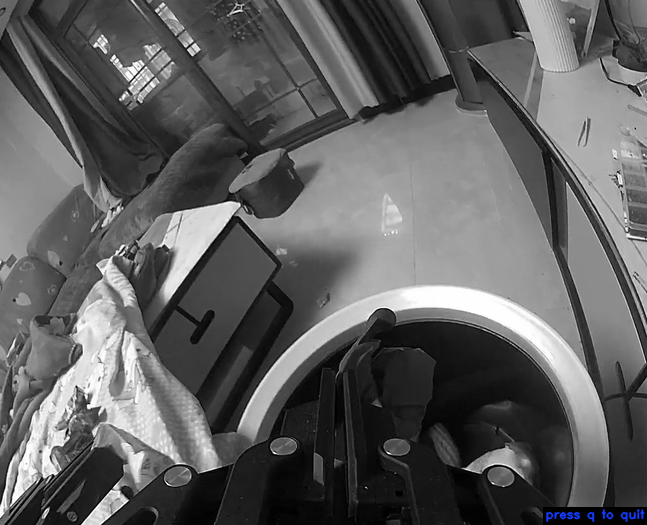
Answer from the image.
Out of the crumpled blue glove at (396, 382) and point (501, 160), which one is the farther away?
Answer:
point (501, 160)
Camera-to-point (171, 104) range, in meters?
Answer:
2.3 m
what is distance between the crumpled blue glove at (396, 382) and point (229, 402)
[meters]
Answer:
0.9 m
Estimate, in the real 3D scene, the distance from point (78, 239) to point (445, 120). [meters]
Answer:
2.9 m
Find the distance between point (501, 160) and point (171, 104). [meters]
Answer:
2.4 m
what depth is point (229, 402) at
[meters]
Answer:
0.9 m
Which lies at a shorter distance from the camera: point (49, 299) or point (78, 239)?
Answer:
point (49, 299)
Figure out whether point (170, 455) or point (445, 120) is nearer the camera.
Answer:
point (170, 455)
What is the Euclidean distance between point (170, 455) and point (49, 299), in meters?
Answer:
2.9 m
